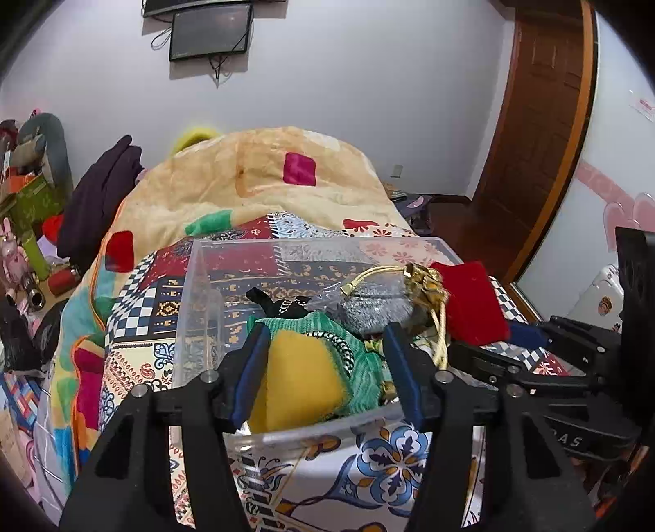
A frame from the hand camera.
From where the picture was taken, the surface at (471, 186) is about 1928 mm away.
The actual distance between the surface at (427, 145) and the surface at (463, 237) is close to 710 mm.
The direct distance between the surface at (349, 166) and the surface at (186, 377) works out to 654 mm.
